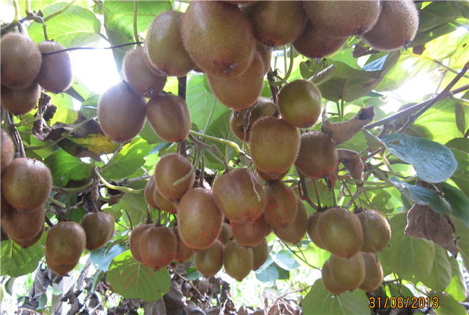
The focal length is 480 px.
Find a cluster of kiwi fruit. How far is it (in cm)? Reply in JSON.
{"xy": [350, 247], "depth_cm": 61.1}
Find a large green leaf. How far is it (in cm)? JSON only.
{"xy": [423, 156], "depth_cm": 54.9}
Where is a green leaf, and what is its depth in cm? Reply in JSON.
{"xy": [68, 26], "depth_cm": 70.0}
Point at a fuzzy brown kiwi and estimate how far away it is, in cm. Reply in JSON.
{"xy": [121, 112], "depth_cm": 52.6}
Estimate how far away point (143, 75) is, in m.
0.50
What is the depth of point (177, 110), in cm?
52.3
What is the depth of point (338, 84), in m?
0.70
